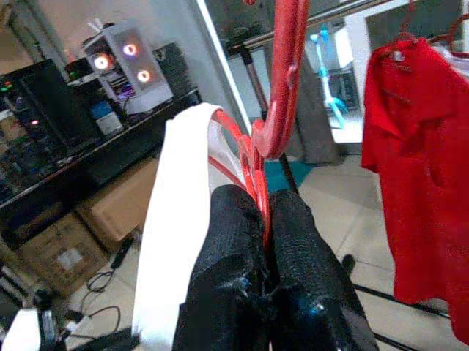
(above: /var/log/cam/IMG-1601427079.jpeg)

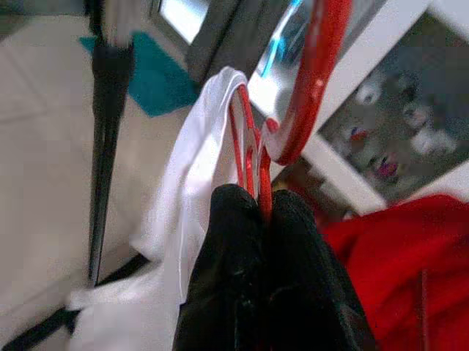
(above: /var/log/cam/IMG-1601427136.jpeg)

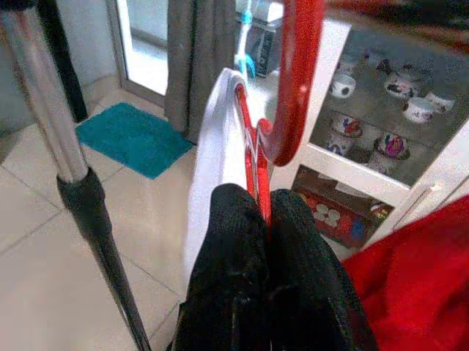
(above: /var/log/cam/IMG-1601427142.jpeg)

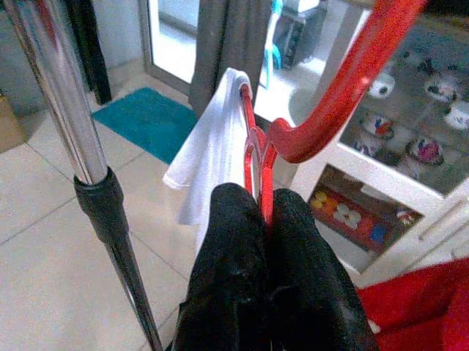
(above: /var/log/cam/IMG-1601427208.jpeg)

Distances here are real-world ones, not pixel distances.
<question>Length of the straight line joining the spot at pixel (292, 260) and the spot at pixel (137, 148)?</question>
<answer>About 119.2 cm.</answer>
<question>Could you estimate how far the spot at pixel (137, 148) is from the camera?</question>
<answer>About 118.2 cm.</answer>
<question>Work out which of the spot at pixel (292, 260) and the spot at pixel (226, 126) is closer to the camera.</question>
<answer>The spot at pixel (292, 260).</answer>
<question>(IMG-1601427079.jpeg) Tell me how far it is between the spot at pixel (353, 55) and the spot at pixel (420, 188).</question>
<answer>About 56.0 cm.</answer>
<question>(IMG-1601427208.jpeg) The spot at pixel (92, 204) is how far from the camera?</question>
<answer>About 20.2 cm.</answer>
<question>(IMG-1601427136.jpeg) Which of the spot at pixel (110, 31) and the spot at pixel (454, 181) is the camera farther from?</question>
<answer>The spot at pixel (454, 181).</answer>
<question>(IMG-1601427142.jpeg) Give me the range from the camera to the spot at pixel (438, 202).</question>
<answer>About 61.2 cm.</answer>
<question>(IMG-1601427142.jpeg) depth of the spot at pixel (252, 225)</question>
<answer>About 7.3 cm.</answer>
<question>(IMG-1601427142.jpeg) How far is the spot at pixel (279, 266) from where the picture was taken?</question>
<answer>About 6.6 cm.</answer>
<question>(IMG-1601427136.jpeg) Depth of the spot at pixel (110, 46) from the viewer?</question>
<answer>About 21.2 cm.</answer>
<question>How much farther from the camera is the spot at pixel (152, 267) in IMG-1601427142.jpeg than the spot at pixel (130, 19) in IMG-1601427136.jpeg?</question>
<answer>70.8 cm.</answer>
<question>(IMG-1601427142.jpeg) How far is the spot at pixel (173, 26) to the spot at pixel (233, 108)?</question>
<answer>About 87.1 cm.</answer>
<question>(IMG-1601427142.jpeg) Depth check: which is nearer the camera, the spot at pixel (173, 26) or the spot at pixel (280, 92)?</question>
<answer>The spot at pixel (280, 92).</answer>
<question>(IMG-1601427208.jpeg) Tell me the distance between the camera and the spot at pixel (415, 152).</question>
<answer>About 60.6 cm.</answer>
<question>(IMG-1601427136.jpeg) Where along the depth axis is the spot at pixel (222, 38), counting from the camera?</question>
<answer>About 101.2 cm.</answer>
